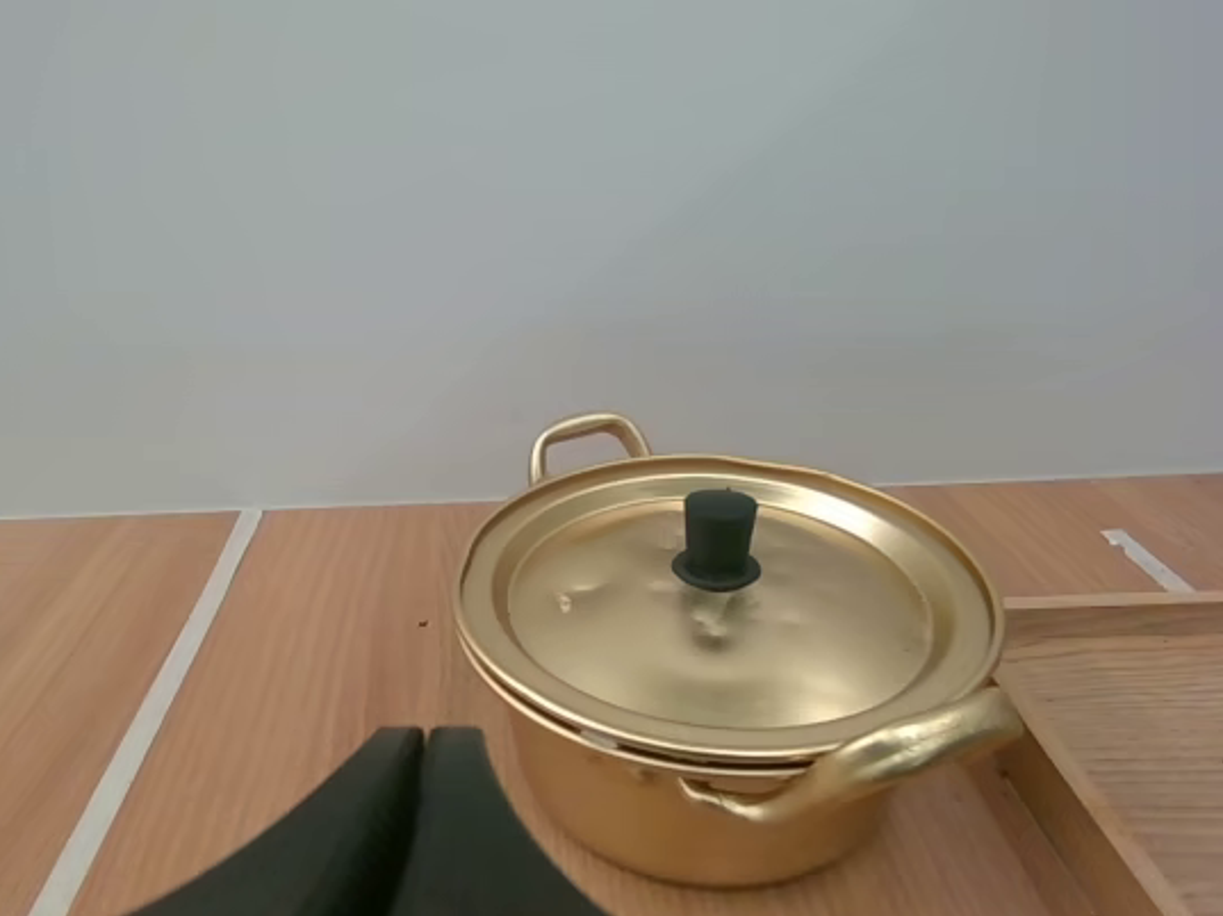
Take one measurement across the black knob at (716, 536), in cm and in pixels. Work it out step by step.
Real size ≈ 3.1 cm
Edges: (716, 491), (716, 591)
Apparent size = 591 - 491 = 100 px
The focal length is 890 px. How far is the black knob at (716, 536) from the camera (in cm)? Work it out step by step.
Depth = focal length * real size / apparent size = 890 * 3.1 / 100 = 27.6 cm
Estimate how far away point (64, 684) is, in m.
0.372
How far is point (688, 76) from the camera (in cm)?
39.2
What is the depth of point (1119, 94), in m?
0.397
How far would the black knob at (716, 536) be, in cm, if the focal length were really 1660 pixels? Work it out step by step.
Depth = focal length * real size / apparent size = 1660 * 3.1 / 100 = 51.5 cm
